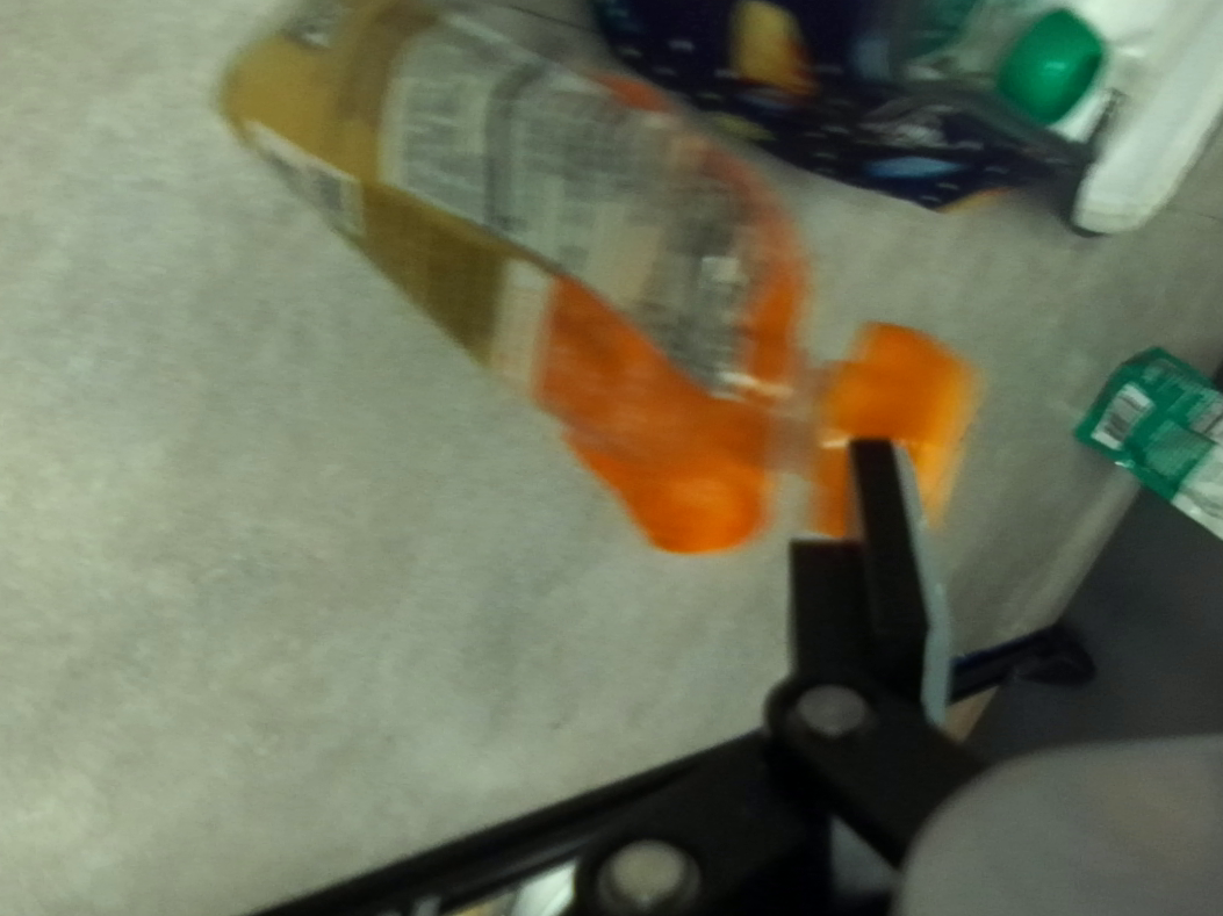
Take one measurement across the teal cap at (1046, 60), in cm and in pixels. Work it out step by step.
Actual size ≈ 2.4 cm
Endpoints: (1018, 39), (1085, 91)
Size in the image = sqrt((1085 - 1018)^2 + (91 - 39)^2) = 85 px
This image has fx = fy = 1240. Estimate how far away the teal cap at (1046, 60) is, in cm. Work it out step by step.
Depth = focal length * actual size / size in the image = 1240 * 2.4 / 85 = 35.0 cm
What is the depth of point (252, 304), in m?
0.276
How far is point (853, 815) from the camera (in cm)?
9.7
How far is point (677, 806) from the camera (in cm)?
10.6
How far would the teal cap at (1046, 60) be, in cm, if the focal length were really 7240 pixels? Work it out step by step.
Depth = focal length * actual size / size in the image = 7240 * 2.4 / 85 = 204.4 cm
